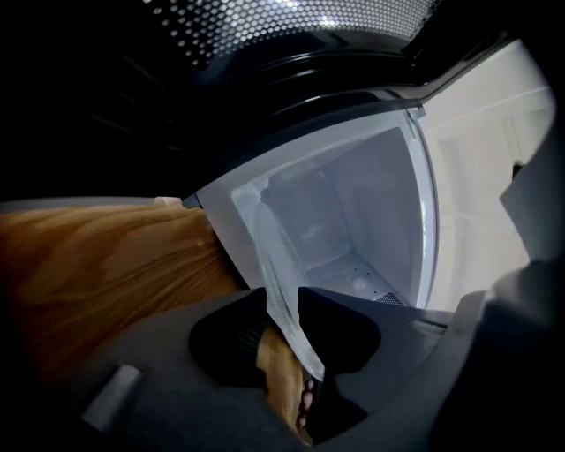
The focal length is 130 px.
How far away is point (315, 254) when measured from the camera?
16.83 inches

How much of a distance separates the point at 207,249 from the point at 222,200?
54 mm

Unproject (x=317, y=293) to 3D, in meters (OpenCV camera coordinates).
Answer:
(0.022, 0.044, 0.078)

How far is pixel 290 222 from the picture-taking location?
405 mm

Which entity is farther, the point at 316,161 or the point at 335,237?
the point at 335,237

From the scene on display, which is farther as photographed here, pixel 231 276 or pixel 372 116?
pixel 231 276

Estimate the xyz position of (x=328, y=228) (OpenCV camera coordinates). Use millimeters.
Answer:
(145, 10, 405)

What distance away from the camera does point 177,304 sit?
70mm

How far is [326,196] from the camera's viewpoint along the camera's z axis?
1.249 feet

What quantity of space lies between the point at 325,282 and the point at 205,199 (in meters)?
0.363

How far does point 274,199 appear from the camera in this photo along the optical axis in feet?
1.271

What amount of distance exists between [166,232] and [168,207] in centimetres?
2.3

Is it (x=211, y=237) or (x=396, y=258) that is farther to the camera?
(x=396, y=258)

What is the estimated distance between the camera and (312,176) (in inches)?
14.44

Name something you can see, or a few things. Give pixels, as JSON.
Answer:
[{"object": "turntable plate", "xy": [275, 257]}]

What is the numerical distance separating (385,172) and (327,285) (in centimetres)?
30.9

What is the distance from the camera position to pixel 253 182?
0.110m

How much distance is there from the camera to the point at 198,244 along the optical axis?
0.379 feet
